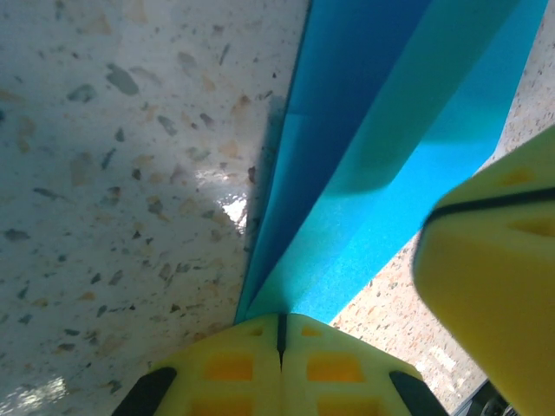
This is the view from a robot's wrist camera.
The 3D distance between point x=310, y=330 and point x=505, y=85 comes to 4.1 in.
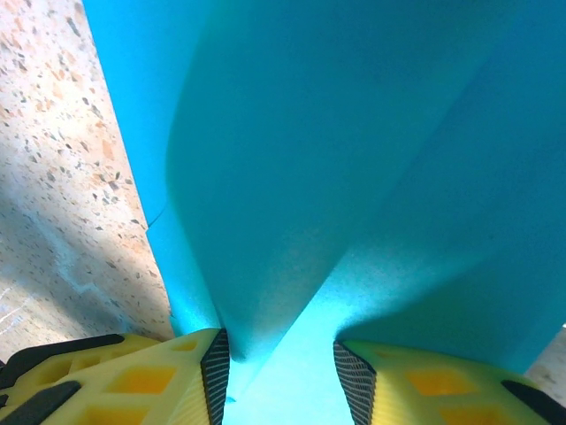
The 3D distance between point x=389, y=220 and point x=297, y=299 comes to 1.3 in.
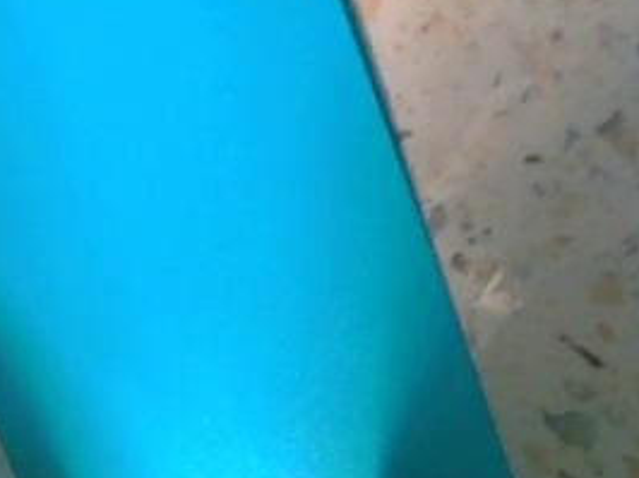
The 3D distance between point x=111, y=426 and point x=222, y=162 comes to 1.9 in.
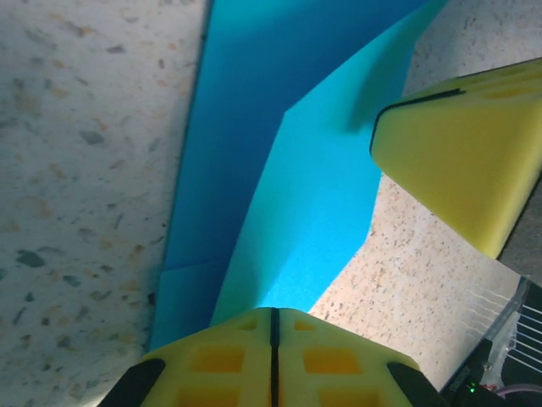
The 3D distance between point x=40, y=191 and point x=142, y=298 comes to 1.4 in.
